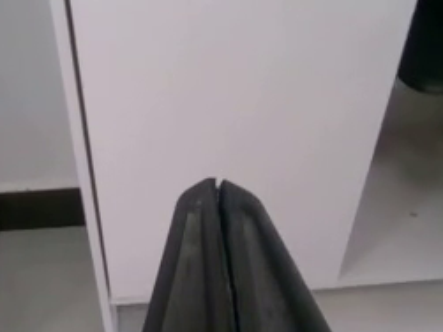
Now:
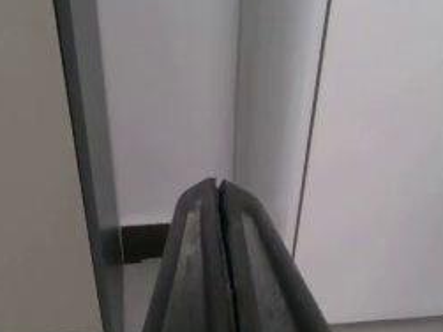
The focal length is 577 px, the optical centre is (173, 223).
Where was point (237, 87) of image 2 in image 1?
hidden
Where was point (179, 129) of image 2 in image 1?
[32, 94]
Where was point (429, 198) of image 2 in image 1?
[235, 175]
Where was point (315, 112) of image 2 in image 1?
[83, 84]
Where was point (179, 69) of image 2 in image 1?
[21, 30]
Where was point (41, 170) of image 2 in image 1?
out of view
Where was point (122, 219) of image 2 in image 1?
out of view
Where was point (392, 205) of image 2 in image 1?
hidden
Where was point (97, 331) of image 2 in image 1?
out of view
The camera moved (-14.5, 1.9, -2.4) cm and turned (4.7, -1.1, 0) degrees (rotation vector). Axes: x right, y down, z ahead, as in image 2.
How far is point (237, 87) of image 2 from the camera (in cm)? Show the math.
In image 1: hidden, so can't triangulate
Depth by eye: about 61.3 cm
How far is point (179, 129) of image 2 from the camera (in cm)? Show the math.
In image 1: (32, 94)
Lens distortion: small
Without the rotation = (32, 94) rotated by (-4.7, 1.1, 0) degrees = (46, 143)
Disparity in x = 46 - 179 = -133 px
Pixels from centre = 46 - 173 = -127 px
Depth = (focal length * move right - pixels from centre * move ahead) / disparity = (577 * (-14.5) - (-127) * (-2.4)) / (-133) = (-8366.5 - 304.8) / (-133) = -8671.3 / (-133) = 65.2 cm
